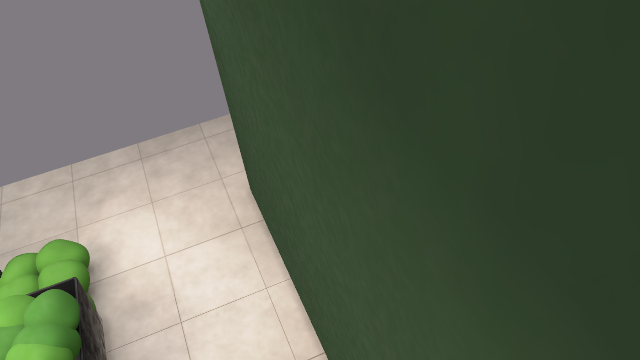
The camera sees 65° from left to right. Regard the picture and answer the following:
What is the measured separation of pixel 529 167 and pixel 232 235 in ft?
9.314

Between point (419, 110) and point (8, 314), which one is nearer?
point (419, 110)

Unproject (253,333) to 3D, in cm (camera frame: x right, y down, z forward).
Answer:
(-35.6, 82.1, 269.7)

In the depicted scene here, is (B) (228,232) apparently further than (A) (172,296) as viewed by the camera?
Yes

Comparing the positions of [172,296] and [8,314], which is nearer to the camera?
[8,314]

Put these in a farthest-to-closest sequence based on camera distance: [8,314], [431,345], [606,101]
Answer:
[8,314], [431,345], [606,101]

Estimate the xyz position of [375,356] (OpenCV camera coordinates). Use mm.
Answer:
(158, 501, 1433)

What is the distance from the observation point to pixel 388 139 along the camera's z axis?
783 mm

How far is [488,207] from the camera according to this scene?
0.570 meters

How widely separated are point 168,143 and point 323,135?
299.9cm

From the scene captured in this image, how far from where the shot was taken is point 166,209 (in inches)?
133.85

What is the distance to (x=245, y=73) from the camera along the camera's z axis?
6.264 feet

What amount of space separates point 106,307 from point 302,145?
6.828 ft

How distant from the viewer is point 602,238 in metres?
0.416

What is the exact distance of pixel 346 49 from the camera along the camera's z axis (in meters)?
0.821

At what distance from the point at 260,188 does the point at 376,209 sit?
1905mm

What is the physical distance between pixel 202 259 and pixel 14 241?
131.7cm

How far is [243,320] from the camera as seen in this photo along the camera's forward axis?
2.757m

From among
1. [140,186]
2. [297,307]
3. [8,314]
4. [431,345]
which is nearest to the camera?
[431,345]

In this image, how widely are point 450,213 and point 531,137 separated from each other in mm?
226

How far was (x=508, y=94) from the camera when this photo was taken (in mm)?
467

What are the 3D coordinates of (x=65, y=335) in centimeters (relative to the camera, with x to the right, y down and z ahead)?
(-110.7, 67.7, 219.4)

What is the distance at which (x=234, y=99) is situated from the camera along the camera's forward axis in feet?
8.313
